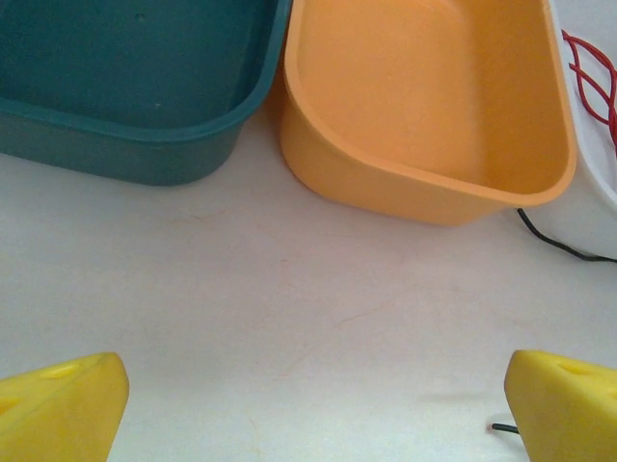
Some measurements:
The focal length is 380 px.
Length of the straight line joining the spot at pixel <210, 24> and the spot at pixel <28, 204>? Report lengths in inches. Roughly is fine. Write numbers in words. Answer: Six inches
What's the 3D distance the spot at pixel <382, 69> to the spot at pixel <40, 20>? Report lengths in inches. Roughly is fine. Write numbers in words. Answer: Eight inches
Depth ordering question: the spot at pixel <40, 20> in front of the spot at pixel <382, 69> relative to the camera? (yes/no) Answer: Yes
Does the camera see the spot at pixel <587, 35> at a greater distance than the spot at pixel <158, 364>? (yes/no) Answer: Yes
